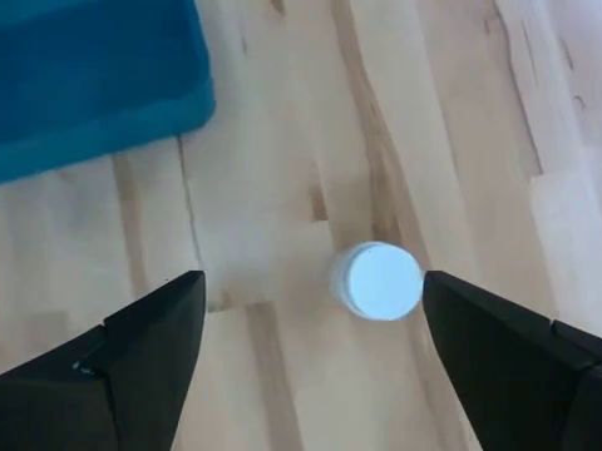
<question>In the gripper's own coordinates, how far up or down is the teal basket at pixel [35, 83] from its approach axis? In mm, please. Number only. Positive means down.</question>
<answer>-48</answer>
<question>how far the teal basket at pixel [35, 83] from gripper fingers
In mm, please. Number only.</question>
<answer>268</answer>
